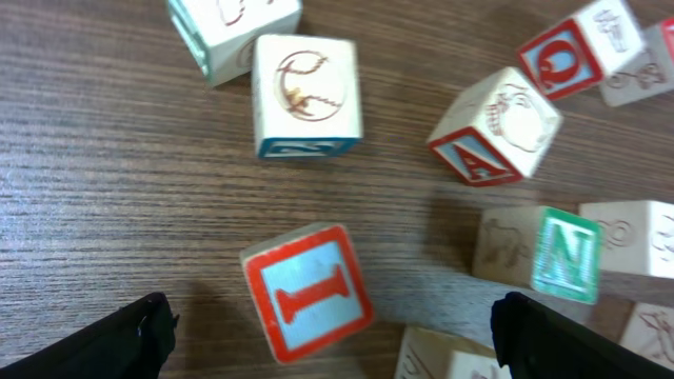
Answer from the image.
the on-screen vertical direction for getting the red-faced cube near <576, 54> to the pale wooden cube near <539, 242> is down
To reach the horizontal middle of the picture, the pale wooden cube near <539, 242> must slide left.
